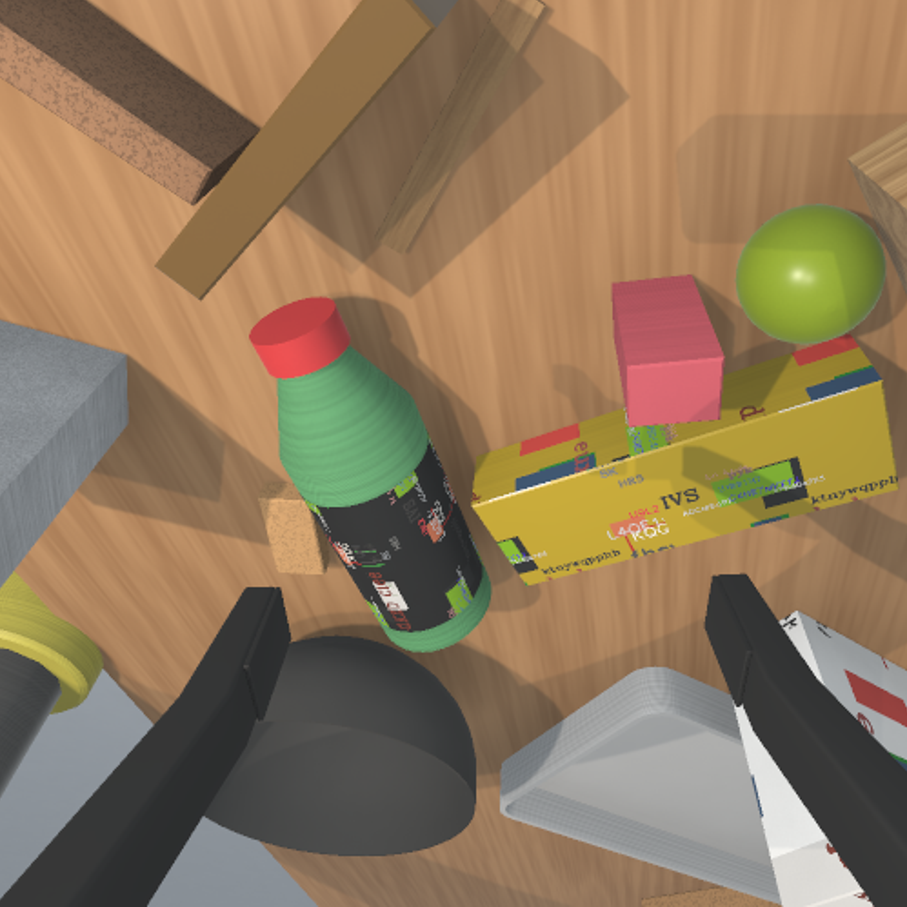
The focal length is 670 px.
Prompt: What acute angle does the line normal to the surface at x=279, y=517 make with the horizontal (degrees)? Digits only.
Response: 90

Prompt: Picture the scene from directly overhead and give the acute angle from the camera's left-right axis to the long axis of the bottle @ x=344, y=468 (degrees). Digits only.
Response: 73

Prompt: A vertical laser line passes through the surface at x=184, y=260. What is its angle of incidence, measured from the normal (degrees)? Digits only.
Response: 0

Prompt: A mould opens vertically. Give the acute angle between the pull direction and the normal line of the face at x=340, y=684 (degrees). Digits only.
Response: 82

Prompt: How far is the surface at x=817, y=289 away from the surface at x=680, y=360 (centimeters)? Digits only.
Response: 4

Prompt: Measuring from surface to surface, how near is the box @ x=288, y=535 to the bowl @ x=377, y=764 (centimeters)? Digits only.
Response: 4

